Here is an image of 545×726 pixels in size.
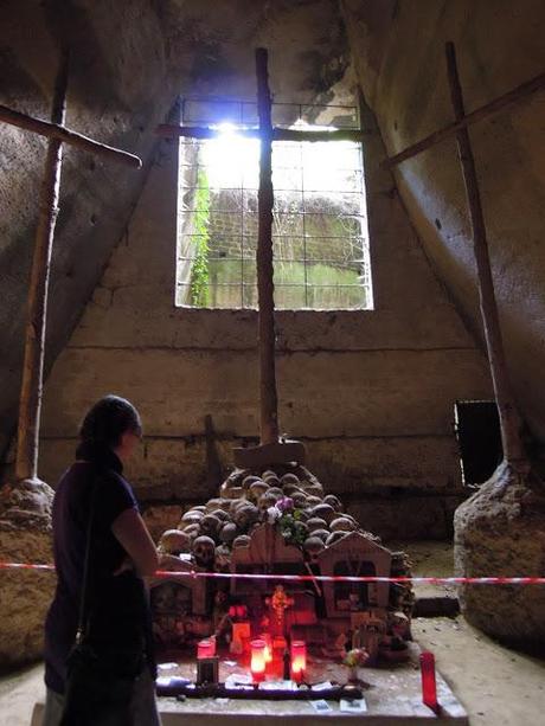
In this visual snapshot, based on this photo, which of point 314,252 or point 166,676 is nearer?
point 166,676

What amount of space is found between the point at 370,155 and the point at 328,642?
688 centimetres

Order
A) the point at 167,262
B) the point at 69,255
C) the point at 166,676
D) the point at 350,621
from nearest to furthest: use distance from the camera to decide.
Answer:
the point at 166,676
the point at 350,621
the point at 69,255
the point at 167,262

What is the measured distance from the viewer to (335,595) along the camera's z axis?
11.8 ft

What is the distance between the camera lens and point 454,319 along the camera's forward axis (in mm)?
7254

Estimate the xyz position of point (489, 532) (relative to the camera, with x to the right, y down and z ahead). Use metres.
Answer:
(1.75, 1.36, 4.07)

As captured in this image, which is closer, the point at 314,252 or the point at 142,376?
the point at 142,376

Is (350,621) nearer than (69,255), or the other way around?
(350,621)

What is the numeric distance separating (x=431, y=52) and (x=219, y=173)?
3.63 meters

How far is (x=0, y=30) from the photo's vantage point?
3.71 metres

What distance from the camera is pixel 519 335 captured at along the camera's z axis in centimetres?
553

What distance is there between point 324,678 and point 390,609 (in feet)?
2.64

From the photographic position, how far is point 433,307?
23.9 ft

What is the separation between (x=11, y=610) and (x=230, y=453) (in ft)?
11.0

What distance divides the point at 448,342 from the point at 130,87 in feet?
17.3

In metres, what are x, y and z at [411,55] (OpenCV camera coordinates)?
(1.61, -3.56, 5.85)

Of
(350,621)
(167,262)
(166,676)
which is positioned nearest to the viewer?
(166,676)

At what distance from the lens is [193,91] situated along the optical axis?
8.09 m

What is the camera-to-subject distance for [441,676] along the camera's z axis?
10.4 ft

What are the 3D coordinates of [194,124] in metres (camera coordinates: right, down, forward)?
(-1.23, -3.79, 8.05)

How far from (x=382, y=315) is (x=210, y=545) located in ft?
15.0

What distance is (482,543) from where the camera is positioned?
13.4 ft

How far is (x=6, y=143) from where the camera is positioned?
416 centimetres
